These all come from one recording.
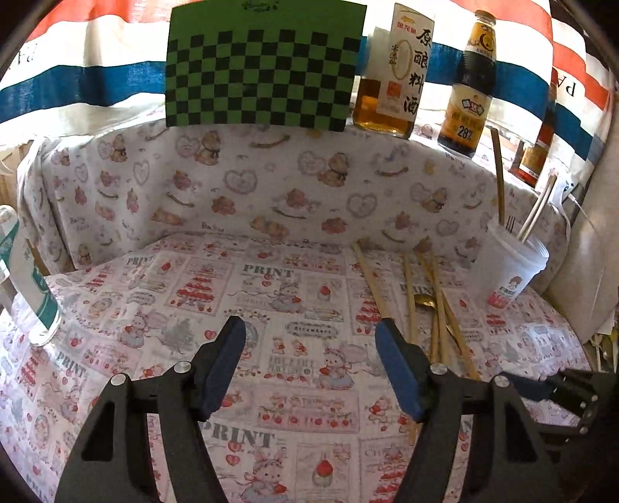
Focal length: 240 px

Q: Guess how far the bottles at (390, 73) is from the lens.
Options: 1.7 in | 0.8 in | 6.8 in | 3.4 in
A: 6.8 in
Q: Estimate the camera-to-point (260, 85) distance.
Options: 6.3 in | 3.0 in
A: 6.3 in
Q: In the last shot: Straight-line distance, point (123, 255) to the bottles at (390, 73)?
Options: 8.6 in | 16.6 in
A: 16.6 in
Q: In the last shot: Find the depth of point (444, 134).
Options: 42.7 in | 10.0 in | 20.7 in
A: 10.0 in
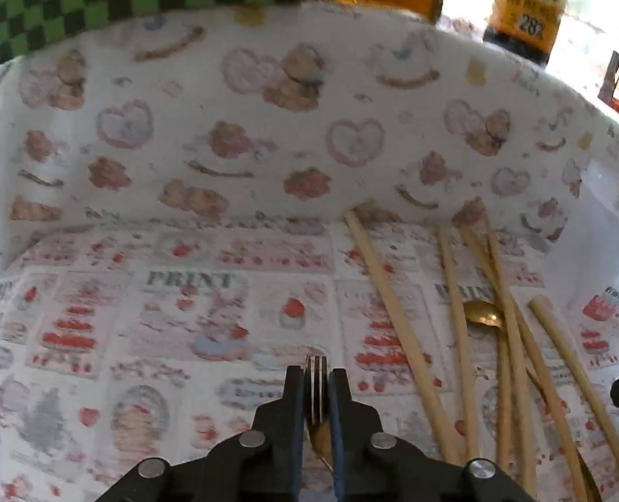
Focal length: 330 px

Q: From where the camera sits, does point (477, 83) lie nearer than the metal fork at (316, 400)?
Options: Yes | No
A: No
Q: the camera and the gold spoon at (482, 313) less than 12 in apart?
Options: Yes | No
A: Yes
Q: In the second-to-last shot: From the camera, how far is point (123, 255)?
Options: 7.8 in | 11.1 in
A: 11.1 in
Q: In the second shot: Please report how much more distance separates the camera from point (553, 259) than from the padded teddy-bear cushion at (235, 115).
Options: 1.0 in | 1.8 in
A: 1.8 in
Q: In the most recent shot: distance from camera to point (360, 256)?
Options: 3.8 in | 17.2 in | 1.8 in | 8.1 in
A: 8.1 in
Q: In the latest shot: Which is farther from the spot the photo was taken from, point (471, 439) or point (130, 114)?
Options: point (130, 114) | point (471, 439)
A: point (130, 114)
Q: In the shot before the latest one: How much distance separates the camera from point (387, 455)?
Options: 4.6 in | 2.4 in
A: 4.6 in
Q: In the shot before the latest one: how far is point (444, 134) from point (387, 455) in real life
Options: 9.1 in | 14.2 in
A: 14.2 in
